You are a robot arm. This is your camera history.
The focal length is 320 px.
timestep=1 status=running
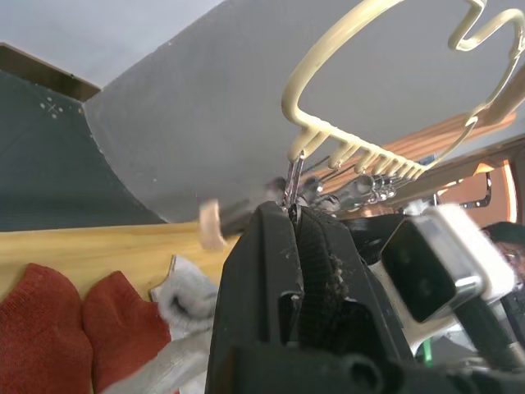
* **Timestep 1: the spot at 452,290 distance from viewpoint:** 11 cm.
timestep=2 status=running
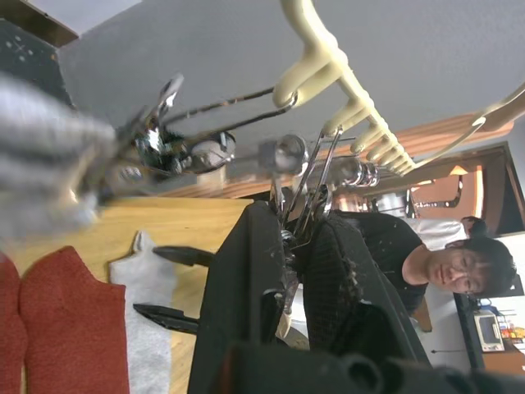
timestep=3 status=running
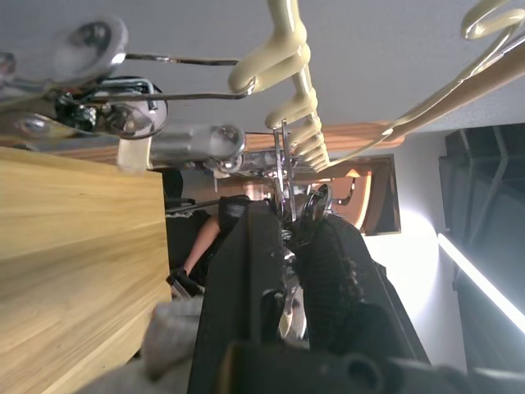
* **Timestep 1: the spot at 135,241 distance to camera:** 38 cm.
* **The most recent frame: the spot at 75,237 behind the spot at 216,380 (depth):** 33 cm.
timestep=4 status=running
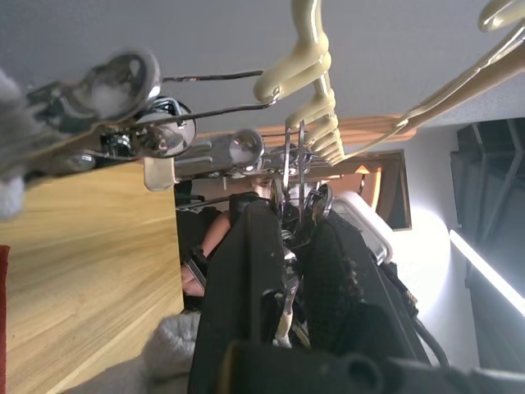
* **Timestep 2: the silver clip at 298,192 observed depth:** 10 cm.
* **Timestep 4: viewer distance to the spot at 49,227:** 34 cm.
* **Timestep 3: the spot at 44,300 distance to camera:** 32 cm.
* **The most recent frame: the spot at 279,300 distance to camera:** 7 cm.
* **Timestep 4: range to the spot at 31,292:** 30 cm.
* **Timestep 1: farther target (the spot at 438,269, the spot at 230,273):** The spot at 438,269.
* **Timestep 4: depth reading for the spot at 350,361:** 5 cm.
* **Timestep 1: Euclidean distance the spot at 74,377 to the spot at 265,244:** 29 cm.
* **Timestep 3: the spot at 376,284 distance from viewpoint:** 7 cm.
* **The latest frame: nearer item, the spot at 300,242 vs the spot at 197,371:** The spot at 197,371.
